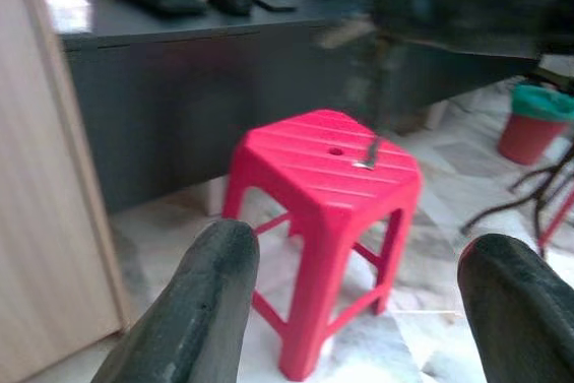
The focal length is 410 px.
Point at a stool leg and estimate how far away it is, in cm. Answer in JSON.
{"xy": [323, 260], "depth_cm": 68.0}
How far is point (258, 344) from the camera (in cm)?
93.6
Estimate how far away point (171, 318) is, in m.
0.06
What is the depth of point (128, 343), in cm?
6.0
